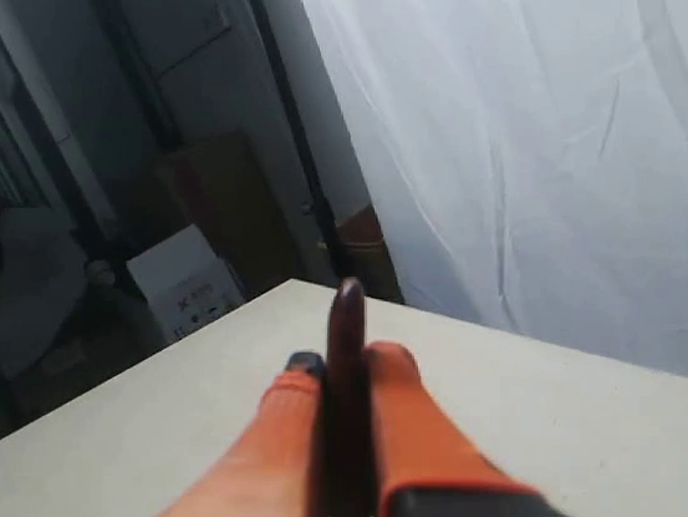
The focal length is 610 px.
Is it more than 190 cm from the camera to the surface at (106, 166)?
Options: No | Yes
Yes
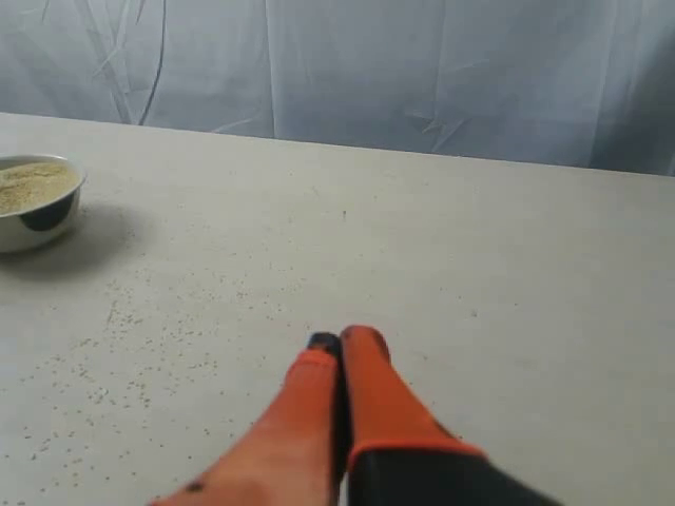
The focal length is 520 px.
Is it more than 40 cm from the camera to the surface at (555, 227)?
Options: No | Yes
Yes
